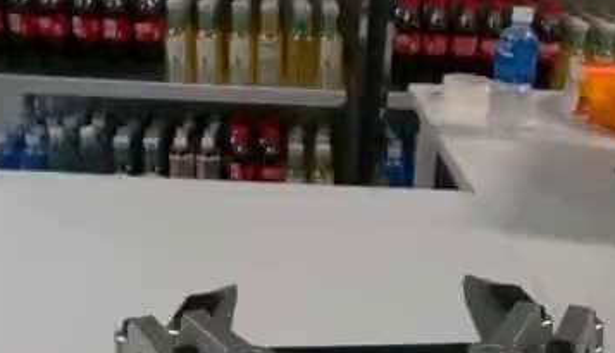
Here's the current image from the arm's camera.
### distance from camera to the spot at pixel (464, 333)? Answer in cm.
44.2 cm

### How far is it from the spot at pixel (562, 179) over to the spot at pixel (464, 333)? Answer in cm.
40.6 cm

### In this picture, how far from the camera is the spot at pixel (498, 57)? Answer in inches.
34.8 in

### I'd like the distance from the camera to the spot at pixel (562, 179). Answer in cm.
75.8 cm

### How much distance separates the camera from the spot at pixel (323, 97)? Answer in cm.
137.8 cm

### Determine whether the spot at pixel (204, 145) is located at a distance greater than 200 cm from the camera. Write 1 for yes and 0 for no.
0

